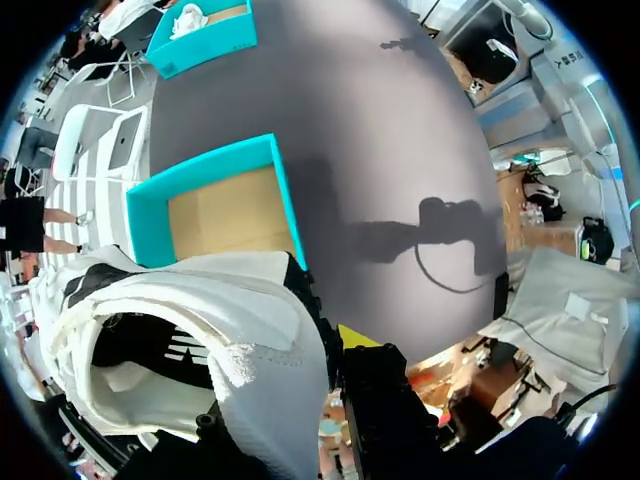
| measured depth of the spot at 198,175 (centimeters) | 33.4 |
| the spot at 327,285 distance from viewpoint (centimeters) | 45.0 |
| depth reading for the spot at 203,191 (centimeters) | 40.4 |
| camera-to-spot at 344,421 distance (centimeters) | 118.2 |
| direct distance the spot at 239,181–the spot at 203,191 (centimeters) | 8.7 |
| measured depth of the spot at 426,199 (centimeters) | 45.7 |
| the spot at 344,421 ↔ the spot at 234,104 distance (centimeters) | 189.3 |
